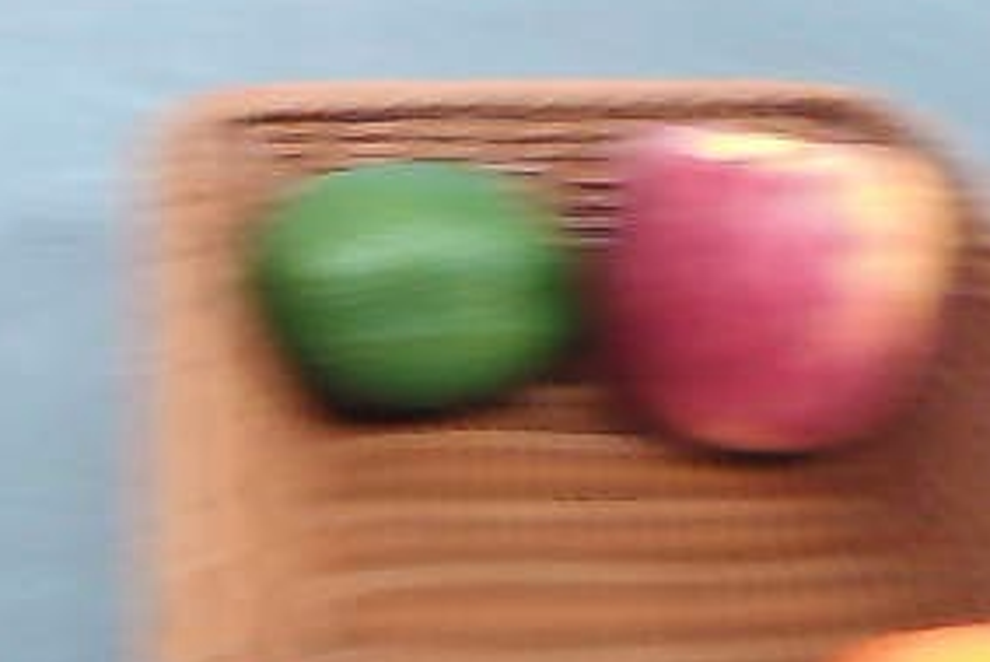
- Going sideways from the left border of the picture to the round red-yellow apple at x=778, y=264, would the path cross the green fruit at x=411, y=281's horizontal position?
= yes
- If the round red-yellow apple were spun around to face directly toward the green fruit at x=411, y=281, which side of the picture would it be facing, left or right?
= left
